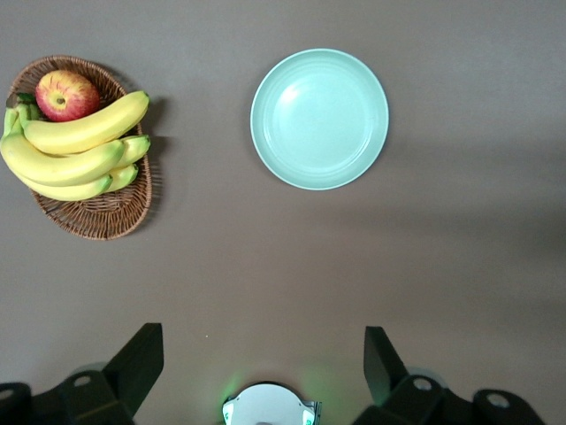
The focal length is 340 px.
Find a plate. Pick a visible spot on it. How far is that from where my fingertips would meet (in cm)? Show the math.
Where the fingertips would meet: at (264, 346), depth ≈ 16.4 cm
Plate: at (319, 119), depth ≈ 51.4 cm
Forward = object depth - fingertip depth = 51.4 - 16.4 = 35.0 cm
Right of the fingertips ≈ 6.1 cm
Down from the fingertips ≈ -20.7 cm
Straight-line distance = sqrt(forward^2 + right^2 + down^2) = sqrt(35.0^2 + 6.1^2 + (-20.7)^2) = 41.1 cm
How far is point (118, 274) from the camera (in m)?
0.623
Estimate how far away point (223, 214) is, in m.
0.574
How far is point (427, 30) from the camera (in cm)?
47.1
